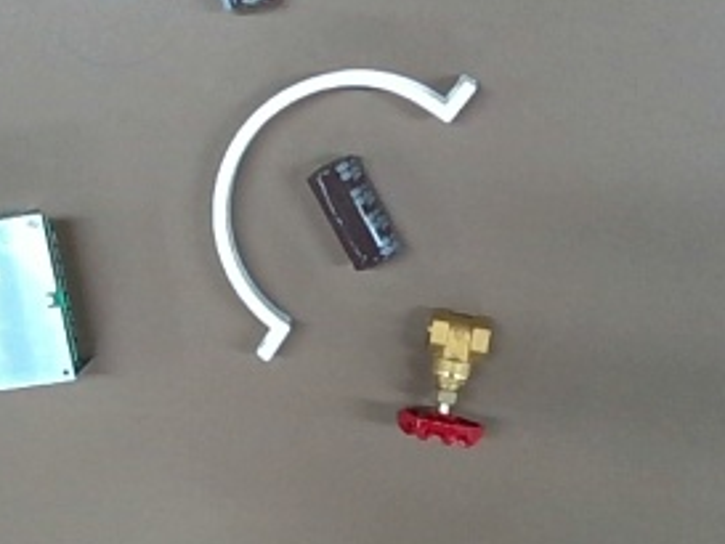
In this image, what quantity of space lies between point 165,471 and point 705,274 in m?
0.35

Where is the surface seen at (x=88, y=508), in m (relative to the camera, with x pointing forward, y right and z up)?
(0.646, -0.173, -0.148)

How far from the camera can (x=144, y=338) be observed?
24.48 inches

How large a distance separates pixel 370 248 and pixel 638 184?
16.1 centimetres

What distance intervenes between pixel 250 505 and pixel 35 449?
139 mm

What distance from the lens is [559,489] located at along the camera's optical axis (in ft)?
2.12

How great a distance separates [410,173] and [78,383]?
0.786 feet

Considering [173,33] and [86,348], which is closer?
[173,33]

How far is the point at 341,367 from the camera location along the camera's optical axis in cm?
62.7

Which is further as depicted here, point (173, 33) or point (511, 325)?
point (511, 325)

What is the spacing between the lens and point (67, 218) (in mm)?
605

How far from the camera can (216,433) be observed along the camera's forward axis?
636 millimetres

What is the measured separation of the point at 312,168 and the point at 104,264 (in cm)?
13.7

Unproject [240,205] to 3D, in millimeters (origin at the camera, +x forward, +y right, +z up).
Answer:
(604, -73, 39)

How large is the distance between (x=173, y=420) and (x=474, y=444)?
0.606 ft

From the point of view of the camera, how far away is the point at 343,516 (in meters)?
0.65

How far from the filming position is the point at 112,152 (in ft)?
1.96

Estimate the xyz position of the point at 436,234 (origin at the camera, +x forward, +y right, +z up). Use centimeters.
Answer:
(60.9, 4.3, 2.2)

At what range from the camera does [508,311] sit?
620mm

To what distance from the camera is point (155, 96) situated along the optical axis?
59.0 cm
